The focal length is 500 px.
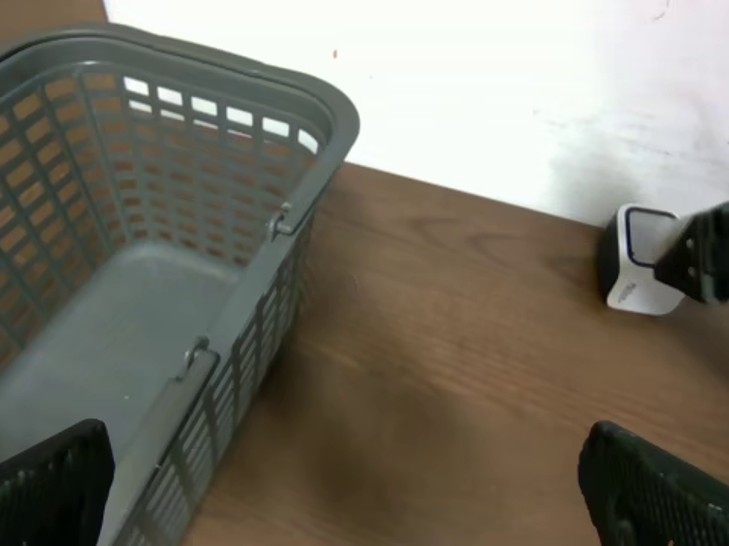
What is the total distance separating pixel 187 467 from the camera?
309 millimetres

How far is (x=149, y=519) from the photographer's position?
269 millimetres

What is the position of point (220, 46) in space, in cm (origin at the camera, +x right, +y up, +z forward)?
(-20.7, 32.7, 69.9)

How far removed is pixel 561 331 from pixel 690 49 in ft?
1.149

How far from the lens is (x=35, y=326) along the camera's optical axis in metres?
0.496

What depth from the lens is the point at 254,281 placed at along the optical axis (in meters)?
0.280

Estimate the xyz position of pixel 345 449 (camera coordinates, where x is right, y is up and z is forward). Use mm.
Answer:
(-20, -178, 495)

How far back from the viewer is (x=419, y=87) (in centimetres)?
67.1

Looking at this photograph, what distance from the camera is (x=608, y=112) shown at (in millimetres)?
635

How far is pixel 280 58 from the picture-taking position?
2.264ft

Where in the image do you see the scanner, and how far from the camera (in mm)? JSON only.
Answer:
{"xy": [643, 260], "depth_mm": 619}

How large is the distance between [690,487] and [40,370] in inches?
22.40

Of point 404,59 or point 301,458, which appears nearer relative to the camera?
point 301,458

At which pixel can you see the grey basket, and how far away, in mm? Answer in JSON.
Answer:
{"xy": [81, 273], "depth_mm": 539}

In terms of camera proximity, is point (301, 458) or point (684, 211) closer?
point (301, 458)

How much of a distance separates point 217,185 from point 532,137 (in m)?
0.429

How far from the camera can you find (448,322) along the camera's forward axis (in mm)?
611

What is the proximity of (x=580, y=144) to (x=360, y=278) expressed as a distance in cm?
34.7

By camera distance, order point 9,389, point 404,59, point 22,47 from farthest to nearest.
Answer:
1. point 404,59
2. point 9,389
3. point 22,47
